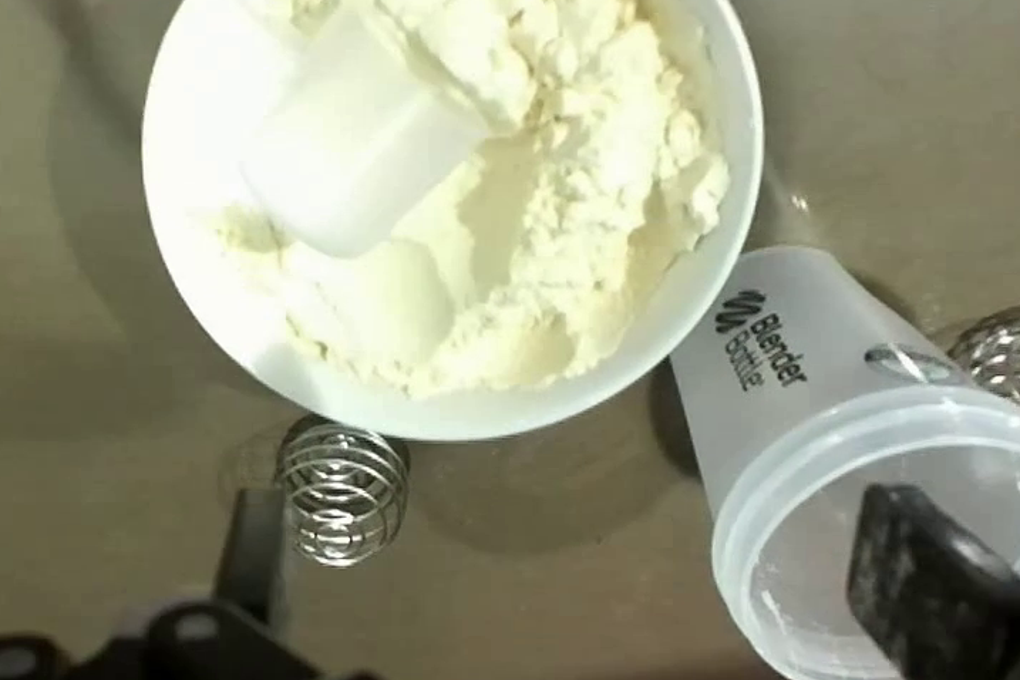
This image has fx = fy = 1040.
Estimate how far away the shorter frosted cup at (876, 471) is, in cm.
27.1
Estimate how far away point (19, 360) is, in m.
0.393
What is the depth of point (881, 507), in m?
0.152
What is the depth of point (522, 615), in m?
0.456
